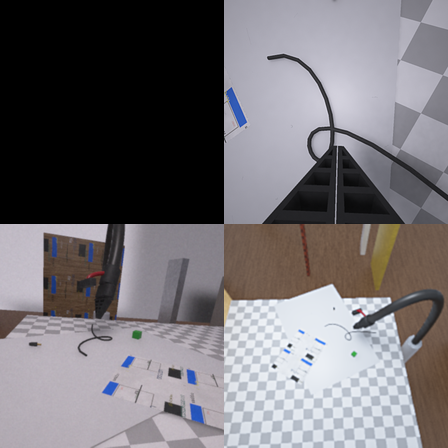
Prompt: How far from the camera would you say the point at (229, 216) is? Answer in a sentence.
Response: The camera sees the point at (229, 216) at a depth of 8.4 in.

Prompt: What's the range from the camera to the point at (261, 222)? Answer in a sentence.
Response: The camera is separated from the point at (261, 222) by 7.7 in.

Prompt: As seen in the photo, which lies farther from the camera: the point at (435, 149) or the point at (271, 211)? Answer in a sentence.
Response: Of the point at (435, 149) and the point at (271, 211), the more distant from the viewpoint is the point at (271, 211).

Prompt: Are the camera and the point at (316, 117) more than 10 in apart? Reply YES or NO.
Response: NO.

